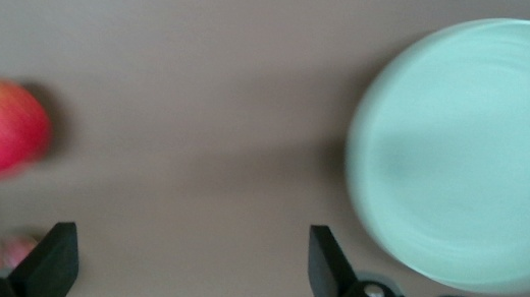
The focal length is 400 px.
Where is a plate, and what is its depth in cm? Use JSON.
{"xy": [455, 150], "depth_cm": 32.6}
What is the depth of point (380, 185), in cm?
32.5
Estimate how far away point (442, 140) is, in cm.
32.5
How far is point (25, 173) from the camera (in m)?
0.358
